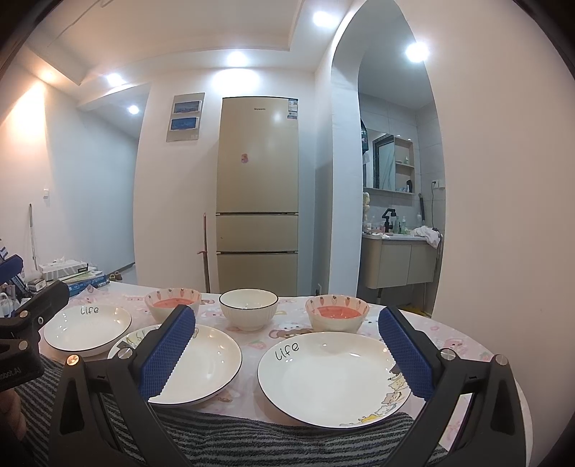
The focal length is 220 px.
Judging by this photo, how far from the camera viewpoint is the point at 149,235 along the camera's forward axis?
1718 millimetres

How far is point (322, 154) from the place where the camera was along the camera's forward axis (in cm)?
168.6

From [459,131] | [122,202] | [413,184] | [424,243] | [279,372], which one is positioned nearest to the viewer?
[279,372]

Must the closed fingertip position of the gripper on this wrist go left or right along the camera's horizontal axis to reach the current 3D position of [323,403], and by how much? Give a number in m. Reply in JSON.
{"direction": "right", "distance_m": 0.043}

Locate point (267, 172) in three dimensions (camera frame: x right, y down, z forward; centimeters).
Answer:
(-12.4, -43.4, 133.4)

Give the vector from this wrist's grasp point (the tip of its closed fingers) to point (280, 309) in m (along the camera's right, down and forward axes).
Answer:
(-0.017, 0.126, 0.385)

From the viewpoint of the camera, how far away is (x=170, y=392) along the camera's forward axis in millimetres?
194

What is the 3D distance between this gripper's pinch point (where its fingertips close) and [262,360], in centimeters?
18.6

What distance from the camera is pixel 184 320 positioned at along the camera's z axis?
3.53 inches

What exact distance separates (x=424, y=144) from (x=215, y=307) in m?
2.515

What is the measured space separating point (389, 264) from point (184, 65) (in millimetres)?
2644

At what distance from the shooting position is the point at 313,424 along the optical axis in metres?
0.158

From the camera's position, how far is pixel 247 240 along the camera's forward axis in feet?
4.472

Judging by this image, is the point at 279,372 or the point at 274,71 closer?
the point at 279,372

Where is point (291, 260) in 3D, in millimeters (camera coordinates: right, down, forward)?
(25, 115, 1415)

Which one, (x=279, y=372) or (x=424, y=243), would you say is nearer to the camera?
(x=279, y=372)

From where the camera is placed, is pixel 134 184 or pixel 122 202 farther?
pixel 122 202

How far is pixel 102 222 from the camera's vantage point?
7.935ft

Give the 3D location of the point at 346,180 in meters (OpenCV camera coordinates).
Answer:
(0.420, -0.438, 1.485)

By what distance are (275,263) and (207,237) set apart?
0.643 metres

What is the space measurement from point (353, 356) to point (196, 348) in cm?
25.3

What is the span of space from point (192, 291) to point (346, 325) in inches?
12.82

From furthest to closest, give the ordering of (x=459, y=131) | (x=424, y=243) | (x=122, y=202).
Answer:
(x=122, y=202), (x=424, y=243), (x=459, y=131)

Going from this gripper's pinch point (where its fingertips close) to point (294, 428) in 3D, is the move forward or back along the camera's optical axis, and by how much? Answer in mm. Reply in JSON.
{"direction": "forward", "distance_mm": 40}

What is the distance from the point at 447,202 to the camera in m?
0.513

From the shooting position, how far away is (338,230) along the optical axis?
59.83 inches

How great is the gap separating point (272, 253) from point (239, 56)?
1.833m
